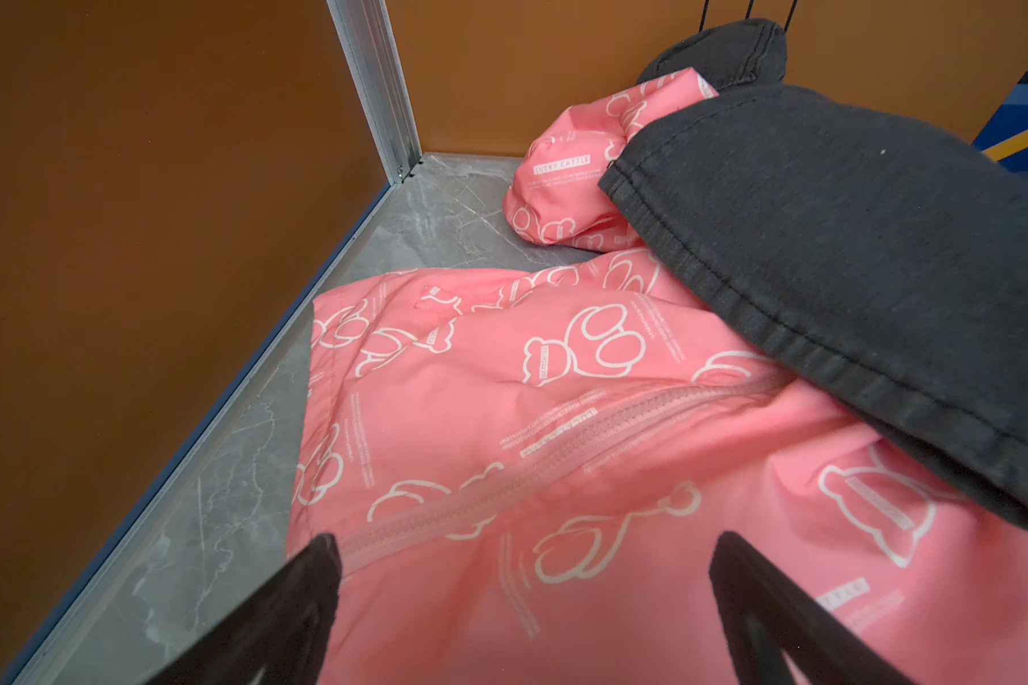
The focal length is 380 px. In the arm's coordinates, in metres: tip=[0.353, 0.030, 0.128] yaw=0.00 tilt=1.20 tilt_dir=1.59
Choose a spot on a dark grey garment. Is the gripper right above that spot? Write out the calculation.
Dark grey garment: at (898, 267)
Where the gripper would land: (534, 600)
Gap right in the picture ≈ 0.143 m
Gap up in the picture ≈ 0.090 m
Picture right, in the arm's axes = (cos(yaw), sin(yaw)) = (cos(0.00), sin(0.00)) = (1.000, 0.000)
Picture up, in the arm's axes = (-sin(yaw), cos(yaw)) = (0.000, 1.000)
Move = gap right × picture right + gap up × picture up = 0.143 × (1.000, 0.000) + 0.090 × (0.000, 1.000) = (0.143, 0.090) m
Target = tip + move = (0.353, 0.030) + (0.143, 0.090) = (0.496, 0.120) m
Length of the move = √(0.143² + 0.090²) = 0.169 m
Lined up (within 0.02 m)? 0.169 ≥ 0.02, so no
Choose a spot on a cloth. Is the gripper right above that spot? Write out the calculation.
Cloth: at (547, 429)
Where the gripper would land: (534, 600)
Gap right in the picture ≈ 0.008 m
Gap up in the picture ≈ 0.063 m
Picture right, in the arm's axes = (cos(yaw), sin(yaw)) = (cos(0.00), sin(0.00)) = (1.000, 0.000)
Picture up, in the arm's axes = (-sin(yaw), cos(yaw)) = (0.000, 1.000)
Move = gap right × picture right + gap up × picture up = 0.008 × (1.000, 0.000) + 0.063 × (0.000, 1.000) = (0.008, 0.063) m
Target = tip + move = (0.353, 0.030) + (0.008, 0.063) = (0.361, 0.093) m
Length of the move = √(0.008² + 0.063²) = 0.064 m
Lined up (within 0.02 m)? 0.064 ≥ 0.02, so no
